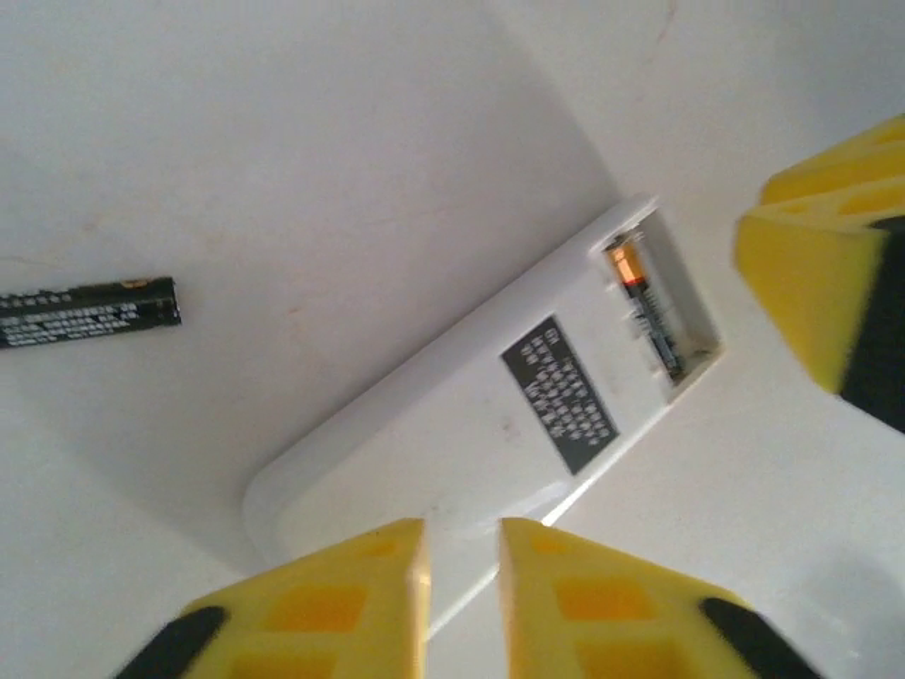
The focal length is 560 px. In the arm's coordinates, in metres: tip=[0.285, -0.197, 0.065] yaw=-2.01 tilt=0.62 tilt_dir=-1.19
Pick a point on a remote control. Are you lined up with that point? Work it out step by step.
Remote control: at (453, 439)
Spot straight below the gripper: (405, 501)
Gap right in the picture ≈ 0.011 m
Gap up in the picture ≈ 0.013 m
Picture right, in the arm's axes = (cos(yaw), sin(yaw)) = (cos(-2.01), sin(-2.01)) = (-0.425, -0.905)
Picture up, in the arm's axes = (-sin(yaw), cos(yaw)) = (0.905, -0.425)
Move = gap right · picture right + gap up · picture up = 0.011 · (-0.425, -0.905) + 0.013 · (0.905, -0.425) = (0.007, -0.015) m
Goal = tip + move = (0.285, -0.197) + (0.007, -0.015) = (0.292, -0.212) m
Distance to move = √(0.007² + (-0.015)²) = 0.017 m
Lined up (within 0.02 m)? 0.017 < 0.02, so yes
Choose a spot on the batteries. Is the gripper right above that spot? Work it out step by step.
Batteries: at (642, 297)
Spot straight below the gripper: (405, 501)
Gap right in the picture ≈ 0.065 m
Gap up in the picture ≈ 0.045 m
Picture right, in the arm's axes = (cos(yaw), sin(yaw)) = (cos(-2.01), sin(-2.01)) = (-0.425, -0.905)
Picture up, in the arm's axes = (-sin(yaw), cos(yaw)) = (0.905, -0.425)
Move = gap right · picture right + gap up · picture up = 0.065 · (-0.425, -0.905) + 0.045 · (0.905, -0.425) = (0.013, -0.078) m
Goal = tip + move = (0.285, -0.197) + (0.013, -0.078) = (0.298, -0.275) m
Distance to move = √(0.013² + (-0.078)²) = 0.079 m
Lined up (within 0.02 m)? 0.079 ≥ 0.02, so no
